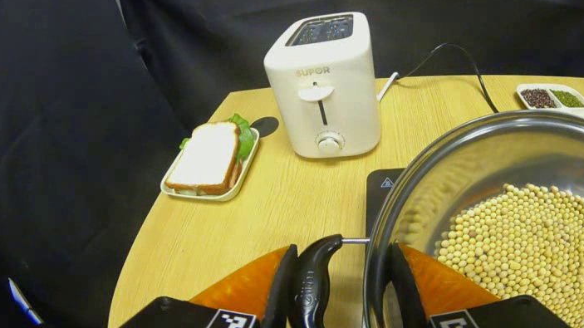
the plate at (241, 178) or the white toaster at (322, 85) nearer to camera The white toaster is the nearer one.
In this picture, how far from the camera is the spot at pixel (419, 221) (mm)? Looks like 165 mm.
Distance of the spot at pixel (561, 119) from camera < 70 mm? no
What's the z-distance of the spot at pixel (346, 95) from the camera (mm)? I'd estimate 250 mm.
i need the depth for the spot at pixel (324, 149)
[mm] 302 mm from the camera.
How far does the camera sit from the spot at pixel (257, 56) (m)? About 0.512 m from the camera.
